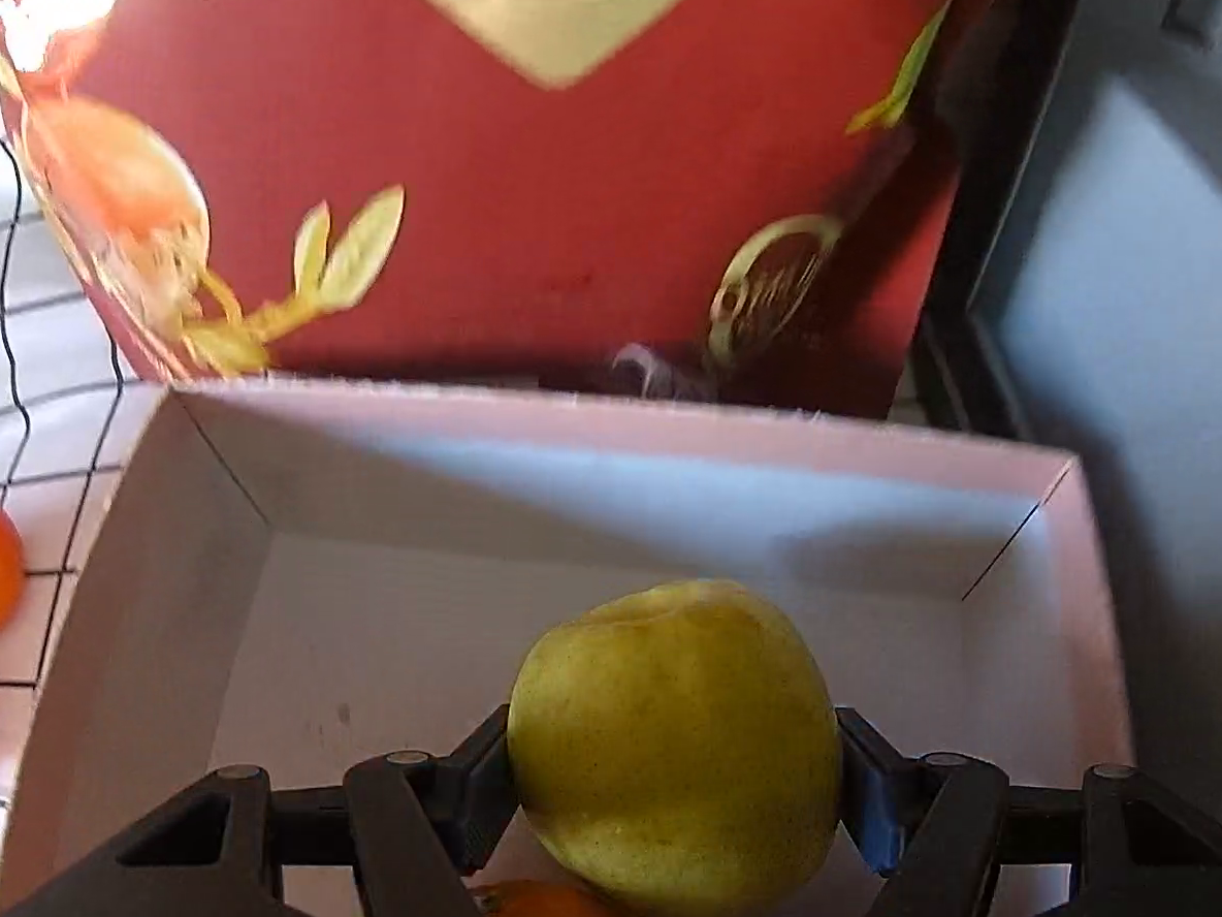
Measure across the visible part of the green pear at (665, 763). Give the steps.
Physical size ≈ 4.8 cm
Endpoints: (525, 815), (832, 703)
Apparent size = √((832 − 525)² + (815 − 703)²) = 327 px
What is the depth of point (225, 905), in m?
0.054
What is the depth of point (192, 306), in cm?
14.2
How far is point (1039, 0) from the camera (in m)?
0.119
